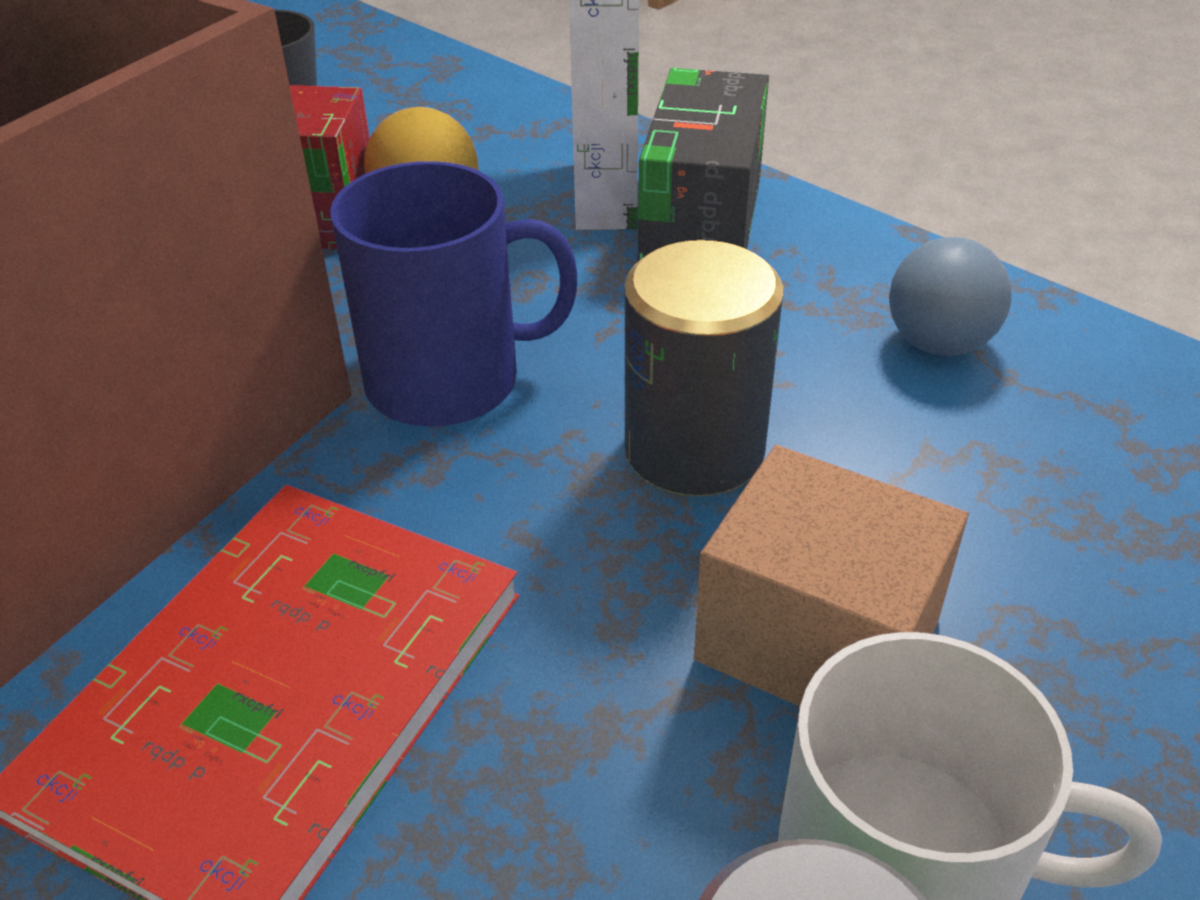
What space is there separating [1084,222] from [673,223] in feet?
5.87

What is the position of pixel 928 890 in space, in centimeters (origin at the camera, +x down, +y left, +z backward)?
(14.2, -10.6, -38.1)

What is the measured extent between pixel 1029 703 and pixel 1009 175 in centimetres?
217.9

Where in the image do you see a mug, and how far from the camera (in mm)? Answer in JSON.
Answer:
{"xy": [947, 772], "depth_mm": 476}

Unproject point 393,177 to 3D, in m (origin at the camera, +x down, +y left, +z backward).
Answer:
(-0.145, 0.110, -0.630)

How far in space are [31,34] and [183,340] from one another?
0.20 metres

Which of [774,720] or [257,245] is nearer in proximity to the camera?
[774,720]

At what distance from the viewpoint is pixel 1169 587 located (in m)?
0.55

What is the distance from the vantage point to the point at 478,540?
58.0 cm

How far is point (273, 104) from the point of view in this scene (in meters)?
0.54

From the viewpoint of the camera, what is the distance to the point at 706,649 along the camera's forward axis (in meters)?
0.52

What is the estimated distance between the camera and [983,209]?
2292 millimetres

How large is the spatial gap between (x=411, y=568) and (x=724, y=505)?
0.527 ft

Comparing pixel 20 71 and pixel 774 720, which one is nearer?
pixel 774 720

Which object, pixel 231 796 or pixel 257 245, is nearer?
pixel 231 796

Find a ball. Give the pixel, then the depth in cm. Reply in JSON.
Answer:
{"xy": [950, 296], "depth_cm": 63.7}

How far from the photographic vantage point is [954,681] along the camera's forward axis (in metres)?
0.44

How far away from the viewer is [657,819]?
18.42 inches

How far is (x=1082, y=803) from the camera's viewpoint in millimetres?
394
